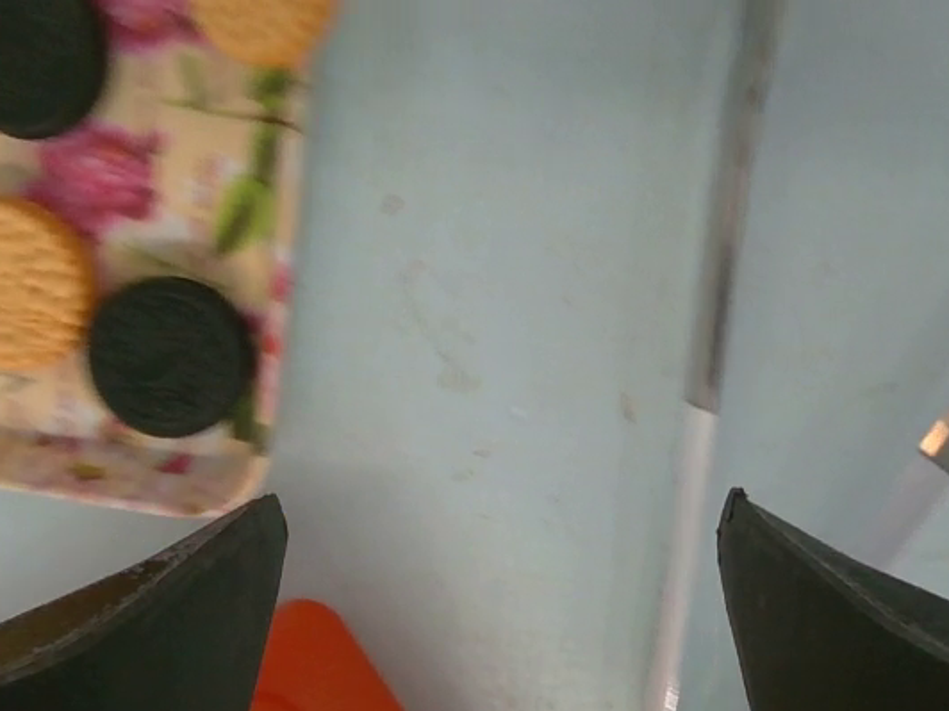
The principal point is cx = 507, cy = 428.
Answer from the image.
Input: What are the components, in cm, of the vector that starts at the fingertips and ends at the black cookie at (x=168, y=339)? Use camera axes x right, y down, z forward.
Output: (-9.1, -4.1, 6.0)
